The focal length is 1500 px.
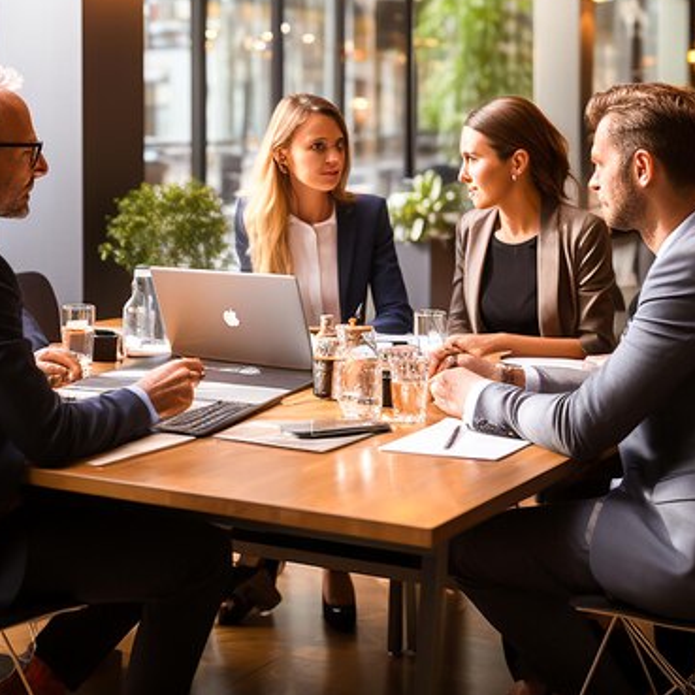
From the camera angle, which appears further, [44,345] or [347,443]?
[44,345]

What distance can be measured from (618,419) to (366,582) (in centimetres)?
193

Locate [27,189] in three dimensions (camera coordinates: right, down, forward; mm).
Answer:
(-637, -314, 2941)

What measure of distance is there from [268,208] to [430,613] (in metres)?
2.10

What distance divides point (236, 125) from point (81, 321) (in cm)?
529

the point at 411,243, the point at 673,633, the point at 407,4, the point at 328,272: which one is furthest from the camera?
the point at 407,4

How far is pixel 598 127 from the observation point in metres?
2.98

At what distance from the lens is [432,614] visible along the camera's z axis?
99.3 inches

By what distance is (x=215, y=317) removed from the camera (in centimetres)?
363

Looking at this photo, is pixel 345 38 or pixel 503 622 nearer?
pixel 503 622

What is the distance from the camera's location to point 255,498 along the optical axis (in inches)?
95.7

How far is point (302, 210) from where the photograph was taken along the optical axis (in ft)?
14.8

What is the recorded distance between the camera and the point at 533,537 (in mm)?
2924

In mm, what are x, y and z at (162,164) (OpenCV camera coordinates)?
(-1029, -1018, 8279)

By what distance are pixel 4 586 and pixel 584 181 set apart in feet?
21.8

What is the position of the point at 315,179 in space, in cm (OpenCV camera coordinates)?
(-9, -49, 440)

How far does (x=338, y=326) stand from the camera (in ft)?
11.7

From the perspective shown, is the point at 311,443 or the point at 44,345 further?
the point at 44,345

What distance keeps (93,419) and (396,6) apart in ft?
24.7

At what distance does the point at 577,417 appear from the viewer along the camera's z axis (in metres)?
2.74

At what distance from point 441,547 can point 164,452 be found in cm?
60

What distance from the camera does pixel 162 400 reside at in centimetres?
289

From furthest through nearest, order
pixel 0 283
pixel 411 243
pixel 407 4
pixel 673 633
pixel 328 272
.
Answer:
pixel 407 4, pixel 411 243, pixel 328 272, pixel 673 633, pixel 0 283
